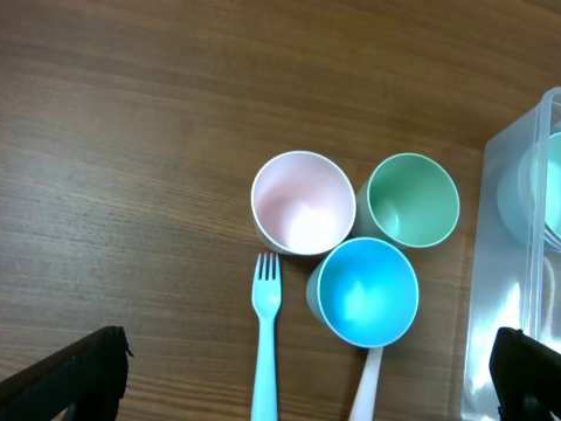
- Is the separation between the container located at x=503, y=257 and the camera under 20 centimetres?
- no
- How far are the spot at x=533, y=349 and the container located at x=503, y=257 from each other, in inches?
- They're about 11 inches apart.
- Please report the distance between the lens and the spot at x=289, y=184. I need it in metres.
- 0.32 metres or so.
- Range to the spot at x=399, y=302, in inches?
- Roughly 11 inches from the viewpoint.
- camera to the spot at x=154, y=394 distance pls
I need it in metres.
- I'd estimate 0.30 metres.
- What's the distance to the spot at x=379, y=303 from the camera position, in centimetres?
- I'd estimate 30 centimetres.
